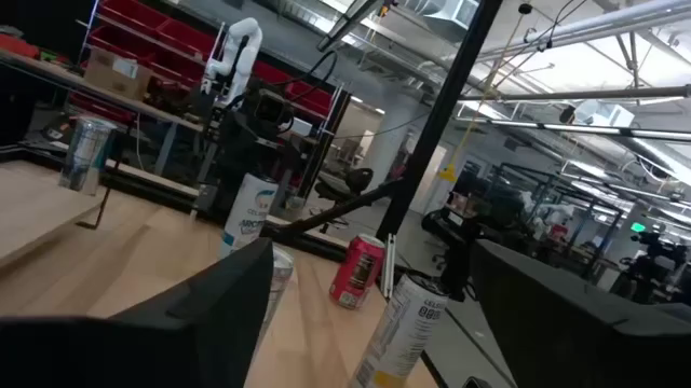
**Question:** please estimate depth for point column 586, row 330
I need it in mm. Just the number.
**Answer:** 67

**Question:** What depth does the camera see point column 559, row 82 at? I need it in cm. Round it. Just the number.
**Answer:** 412

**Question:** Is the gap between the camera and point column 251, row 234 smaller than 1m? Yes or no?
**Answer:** Yes

